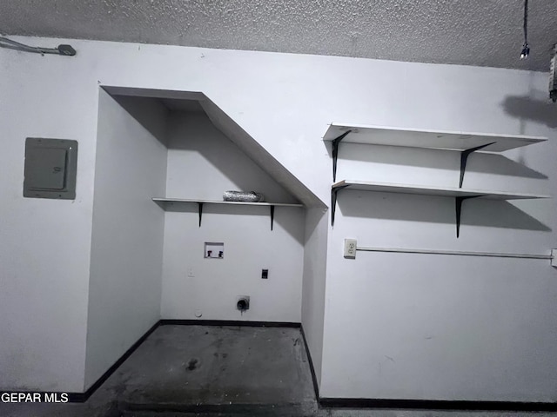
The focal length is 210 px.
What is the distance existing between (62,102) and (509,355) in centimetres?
327

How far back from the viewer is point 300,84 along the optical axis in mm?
1314

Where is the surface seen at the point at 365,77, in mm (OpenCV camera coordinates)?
(559, -837, 1324)

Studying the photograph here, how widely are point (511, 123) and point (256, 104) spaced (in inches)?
65.2

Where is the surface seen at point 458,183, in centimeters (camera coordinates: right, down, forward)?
(116, -16, 134)

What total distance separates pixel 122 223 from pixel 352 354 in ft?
6.10

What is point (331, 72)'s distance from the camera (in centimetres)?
132

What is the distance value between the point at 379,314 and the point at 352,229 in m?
0.57

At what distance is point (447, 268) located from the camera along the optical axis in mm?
1336

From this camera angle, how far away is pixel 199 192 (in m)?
2.20

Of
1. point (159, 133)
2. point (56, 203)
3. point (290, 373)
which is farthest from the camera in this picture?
point (159, 133)

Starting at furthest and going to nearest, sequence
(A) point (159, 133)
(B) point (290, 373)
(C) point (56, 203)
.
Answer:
(A) point (159, 133)
(B) point (290, 373)
(C) point (56, 203)

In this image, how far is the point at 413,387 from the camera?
133 centimetres

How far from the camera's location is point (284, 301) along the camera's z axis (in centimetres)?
220

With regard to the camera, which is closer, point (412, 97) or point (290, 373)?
point (412, 97)

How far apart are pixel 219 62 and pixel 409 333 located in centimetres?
210

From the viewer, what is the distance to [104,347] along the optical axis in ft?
4.81

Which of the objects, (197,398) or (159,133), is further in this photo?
(159,133)

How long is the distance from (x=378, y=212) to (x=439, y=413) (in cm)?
133

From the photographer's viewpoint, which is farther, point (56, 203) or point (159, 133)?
point (159, 133)

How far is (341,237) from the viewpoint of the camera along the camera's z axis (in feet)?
4.33

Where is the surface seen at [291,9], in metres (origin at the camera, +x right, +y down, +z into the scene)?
(0.07, -0.99, 1.02)

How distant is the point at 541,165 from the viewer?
4.47ft
